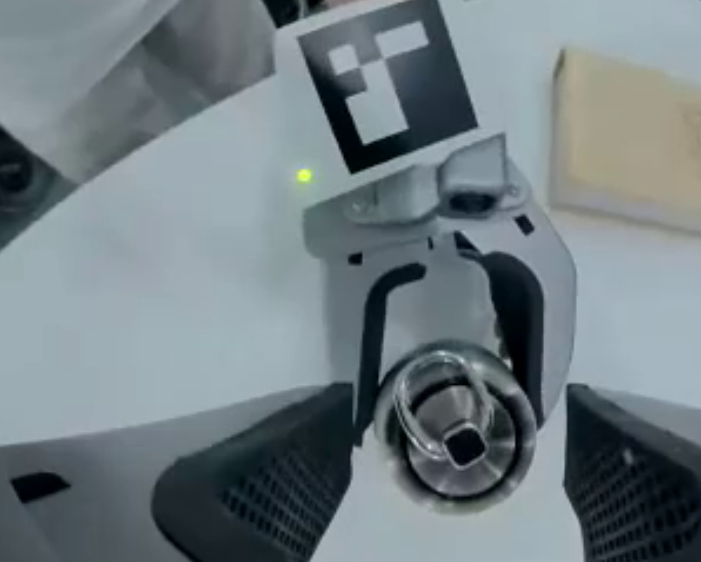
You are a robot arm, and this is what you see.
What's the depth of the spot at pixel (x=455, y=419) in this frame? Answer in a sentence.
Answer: The photo places the spot at pixel (x=455, y=419) at a depth of 4.5 in.
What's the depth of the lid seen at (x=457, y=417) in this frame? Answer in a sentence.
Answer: The photo places the lid seen at (x=457, y=417) at a depth of 4.4 in.
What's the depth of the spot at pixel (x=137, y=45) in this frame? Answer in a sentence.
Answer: The photo places the spot at pixel (x=137, y=45) at a depth of 12.7 in.
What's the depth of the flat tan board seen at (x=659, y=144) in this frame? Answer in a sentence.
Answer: The photo places the flat tan board seen at (x=659, y=144) at a depth of 7.7 in.
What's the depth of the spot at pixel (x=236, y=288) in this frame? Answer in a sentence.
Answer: The photo places the spot at pixel (x=236, y=288) at a depth of 11.0 in.
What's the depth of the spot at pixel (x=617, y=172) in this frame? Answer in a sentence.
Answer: The photo places the spot at pixel (x=617, y=172) at a depth of 7.9 in.
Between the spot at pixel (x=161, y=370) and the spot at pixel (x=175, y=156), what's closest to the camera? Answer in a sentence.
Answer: Comparing how far the spot at pixel (x=161, y=370) and the spot at pixel (x=175, y=156) are from the camera, the nearer is the spot at pixel (x=161, y=370).
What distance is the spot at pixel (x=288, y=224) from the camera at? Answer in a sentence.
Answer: The z-distance from the camera to the spot at pixel (x=288, y=224) is 11.1 in.
